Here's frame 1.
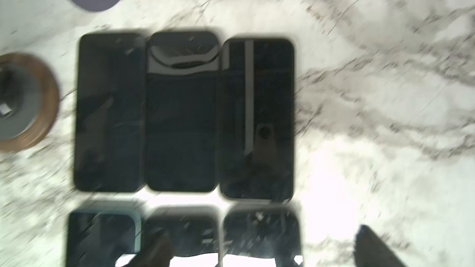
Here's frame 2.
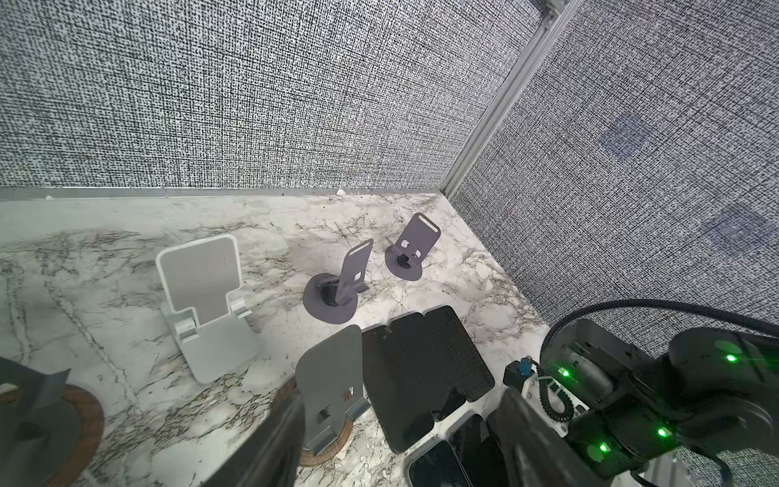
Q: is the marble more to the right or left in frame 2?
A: left
